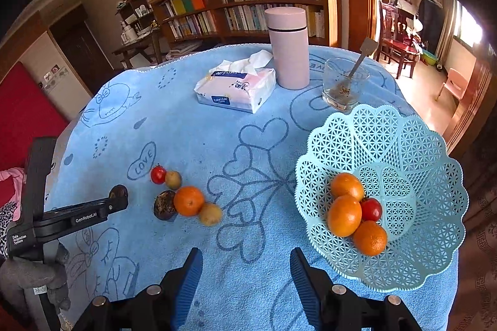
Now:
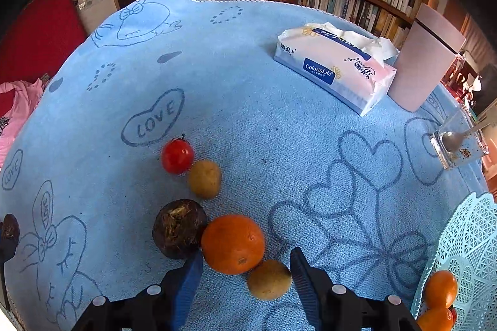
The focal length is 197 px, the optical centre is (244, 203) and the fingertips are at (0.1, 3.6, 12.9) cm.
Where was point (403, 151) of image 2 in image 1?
[288, 119]
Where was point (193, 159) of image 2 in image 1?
[166, 173]
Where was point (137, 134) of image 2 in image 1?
[136, 173]
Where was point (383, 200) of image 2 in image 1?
[273, 153]
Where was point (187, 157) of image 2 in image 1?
[163, 173]
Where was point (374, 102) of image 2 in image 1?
[259, 100]
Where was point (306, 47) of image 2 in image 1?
[210, 88]
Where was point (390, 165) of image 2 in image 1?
[277, 132]
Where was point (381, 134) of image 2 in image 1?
[268, 117]
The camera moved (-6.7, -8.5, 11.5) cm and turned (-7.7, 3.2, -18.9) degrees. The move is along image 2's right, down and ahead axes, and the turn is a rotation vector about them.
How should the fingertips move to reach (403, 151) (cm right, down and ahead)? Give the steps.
Match in image 1: (288, 119)
Lens distortion: too large to triangulate
Estimated depth ≈ 14.7 cm
Right of the camera ≈ 16.3 cm
Down from the camera ≈ -5.3 cm
Offset = (right, down, depth) - fingertips = (16.3, -5.3, 14.7) - (0.1, 3.6, 12.9) = (16.2, -8.9, 1.8) cm
Between the fingers? no
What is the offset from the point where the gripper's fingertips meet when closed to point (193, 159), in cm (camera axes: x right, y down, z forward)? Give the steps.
Match in image 1: (166, 173)
Lens distortion: too large to triangulate
Estimated depth ≈ 14.4 cm
Right of the camera ≈ -3.9 cm
Down from the camera ≈ -3.3 cm
Offset = (right, down, depth) - fingertips = (-3.9, -3.3, 14.4) - (0.1, 3.6, 12.9) = (-4.0, -6.9, 1.5) cm
Between the fingers? no
